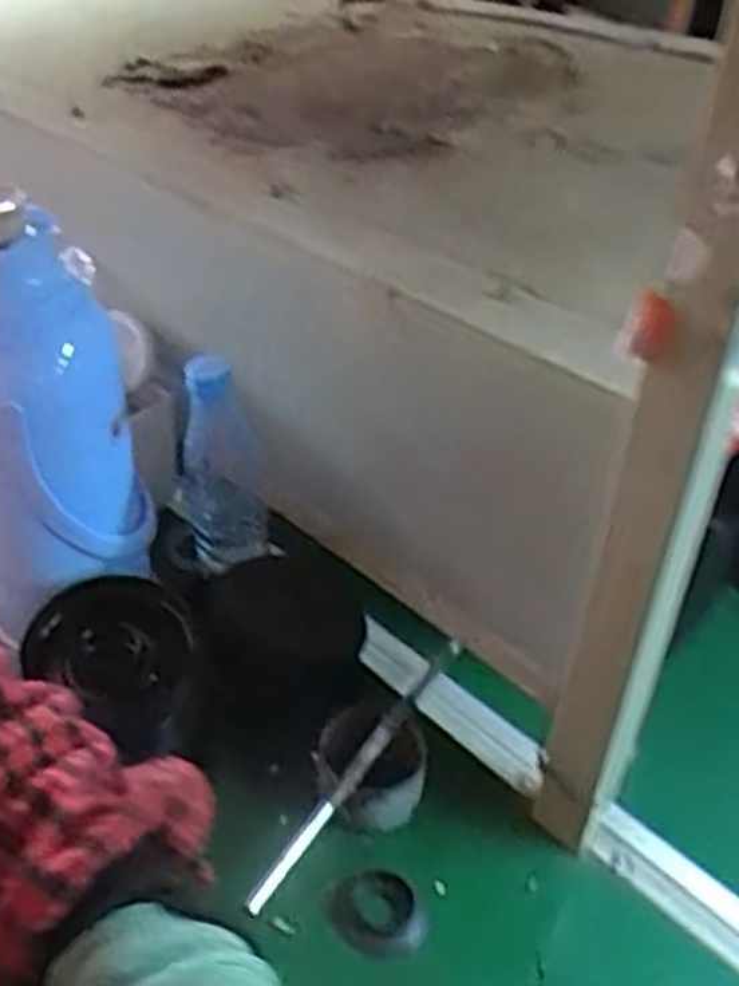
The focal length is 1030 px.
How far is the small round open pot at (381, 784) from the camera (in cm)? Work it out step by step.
Opposite edges: (371, 696), (371, 832)
Real size ≈ 9.7 cm
Apparent size = 832 - 696 = 136 px
Distance = focal length * real size / apparent size = 1030 * 9.7 / 136 = 73.5 cm
